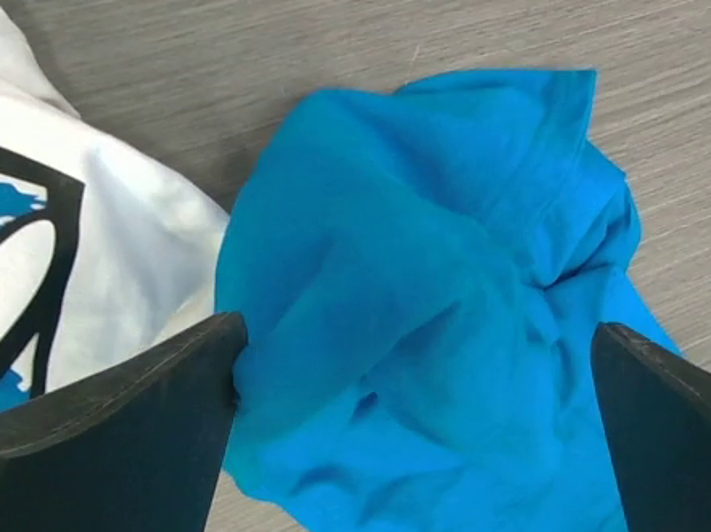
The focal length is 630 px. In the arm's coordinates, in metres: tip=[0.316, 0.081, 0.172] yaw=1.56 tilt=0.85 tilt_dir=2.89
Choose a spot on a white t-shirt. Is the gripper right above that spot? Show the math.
White t-shirt: pixel (65, 251)
Where the gripper would land: (404, 331)
Gap right in the picture ≈ -0.095 m
Gap up in the picture ≈ 0.018 m
Picture right, in the arm's axes = (cos(yaw), sin(yaw)) = (cos(1.56), sin(1.56)) = (0.011, 1.000)
Picture up, in the arm's axes = (-sin(yaw), cos(yaw)) = (-1.000, 0.011)
Move = gap right × picture right + gap up × picture up = -0.095 × (0.011, 1.000) + 0.018 × (-1.000, 0.011) = (-0.019, -0.095) m
Target = tip + move = (0.316, 0.081) + (-0.019, -0.095) = (0.297, -0.014) m
Length of the move = √((-0.019)² + (-0.095)²) = 0.097 m
Lined up (within 0.02 m)? 0.097 ≥ 0.02, so no
